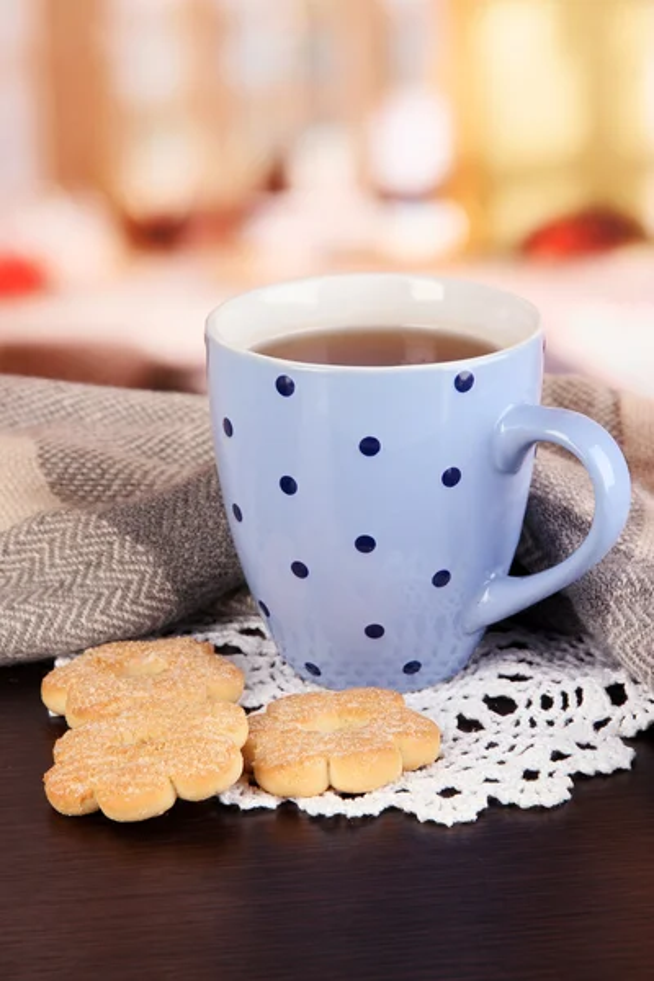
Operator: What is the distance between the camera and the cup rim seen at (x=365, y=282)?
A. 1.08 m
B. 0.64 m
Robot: B.
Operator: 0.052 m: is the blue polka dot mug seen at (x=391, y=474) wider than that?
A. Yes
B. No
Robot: A.
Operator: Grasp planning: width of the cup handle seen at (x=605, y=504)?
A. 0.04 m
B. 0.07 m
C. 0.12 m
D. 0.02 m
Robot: A.
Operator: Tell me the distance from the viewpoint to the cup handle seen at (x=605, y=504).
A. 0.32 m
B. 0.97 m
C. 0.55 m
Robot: C.
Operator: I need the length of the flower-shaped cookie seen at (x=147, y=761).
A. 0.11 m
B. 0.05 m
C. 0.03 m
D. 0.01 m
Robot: B.
